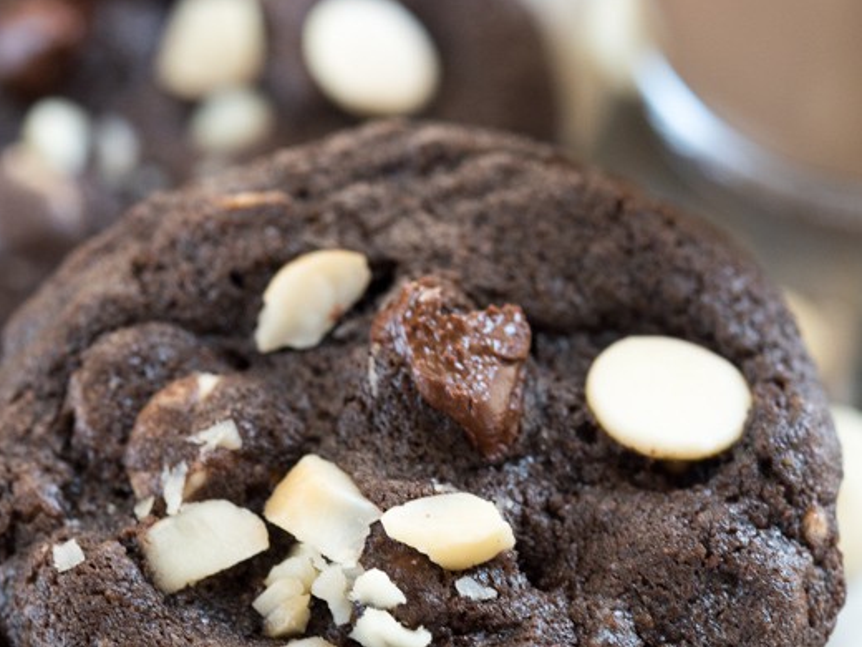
From the viewpoint of this shot, is the white chocolate chip near (668, 397) under 0.5 metres away? (yes/no)
Yes
Camera distance of the spot at pixel (65, 481)?
0.206 metres
Estimate how far from the lens the chocolate chunk near (461, 359) is.
0.201 metres
What's the depth of the top chocolate cookie near (382, 543) in this frame?
0.196 metres
How much distance separates the camera from the spot at pixel (715, 375)?
0.205 metres
How far away does the spot at pixel (508, 186) sit from the point where this was shot?
0.217 metres
